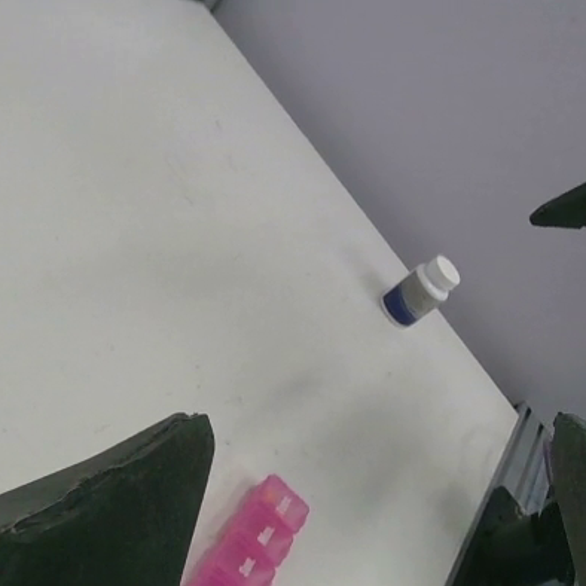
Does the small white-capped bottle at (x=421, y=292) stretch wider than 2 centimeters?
yes

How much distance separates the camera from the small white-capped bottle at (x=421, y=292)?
roughly 65.4 centimeters

